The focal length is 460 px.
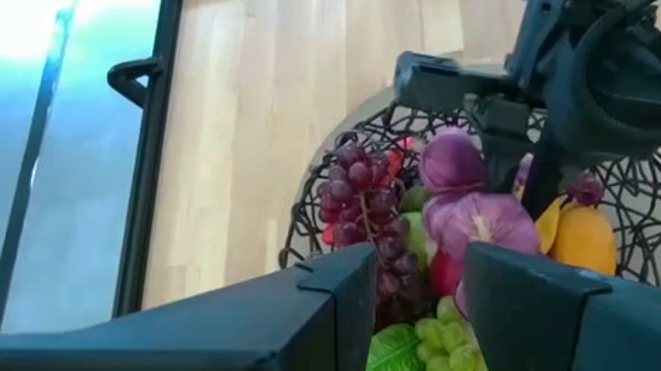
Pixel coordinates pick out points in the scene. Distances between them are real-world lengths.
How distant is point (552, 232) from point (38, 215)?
1881mm

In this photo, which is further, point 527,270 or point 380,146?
point 380,146

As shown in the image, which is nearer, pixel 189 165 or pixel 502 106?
pixel 502 106

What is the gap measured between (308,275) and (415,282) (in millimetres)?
293

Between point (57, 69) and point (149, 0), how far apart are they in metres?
0.485

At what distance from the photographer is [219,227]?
0.530 meters

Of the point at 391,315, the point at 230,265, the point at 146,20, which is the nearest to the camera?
the point at 391,315

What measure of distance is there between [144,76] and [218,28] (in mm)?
117

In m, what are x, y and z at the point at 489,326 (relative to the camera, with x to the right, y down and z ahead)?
(0.033, 0.029, 0.092)

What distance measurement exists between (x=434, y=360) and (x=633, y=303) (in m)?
0.283

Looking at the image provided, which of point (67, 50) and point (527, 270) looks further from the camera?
point (67, 50)

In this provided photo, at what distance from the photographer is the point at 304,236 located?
39.9cm

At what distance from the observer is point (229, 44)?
0.629 metres

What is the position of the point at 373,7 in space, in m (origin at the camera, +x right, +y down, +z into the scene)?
(0.056, -0.225, 0.575)

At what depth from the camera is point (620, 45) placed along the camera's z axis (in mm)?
189

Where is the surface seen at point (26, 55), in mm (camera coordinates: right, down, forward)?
(-1339, -577, 2176)

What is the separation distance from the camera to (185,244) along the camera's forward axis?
53.6 cm

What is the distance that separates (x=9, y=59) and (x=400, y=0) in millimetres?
2245

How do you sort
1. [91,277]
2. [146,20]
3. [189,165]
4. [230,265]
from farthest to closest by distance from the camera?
1. [146,20]
2. [91,277]
3. [189,165]
4. [230,265]

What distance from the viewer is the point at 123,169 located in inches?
68.10

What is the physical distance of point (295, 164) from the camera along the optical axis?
0.528m

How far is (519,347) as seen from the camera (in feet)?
0.260

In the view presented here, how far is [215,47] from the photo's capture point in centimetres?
63.5
